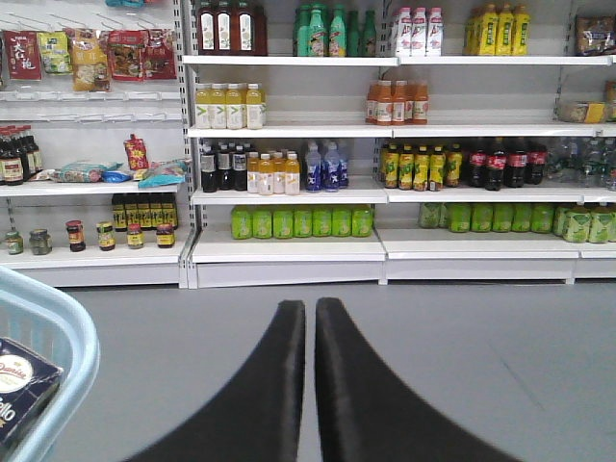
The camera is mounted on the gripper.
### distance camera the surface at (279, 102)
approx. 7.5 ft

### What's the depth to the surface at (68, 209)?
approx. 7.7 ft

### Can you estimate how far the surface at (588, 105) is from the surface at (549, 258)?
approx. 2.4 ft

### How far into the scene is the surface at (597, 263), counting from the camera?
approx. 7.2 ft

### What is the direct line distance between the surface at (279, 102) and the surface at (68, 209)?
approx. 3.8 ft

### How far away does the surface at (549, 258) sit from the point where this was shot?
approx. 7.1 ft

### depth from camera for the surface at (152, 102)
approx. 7.4 ft

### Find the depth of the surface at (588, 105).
approx. 7.2 ft

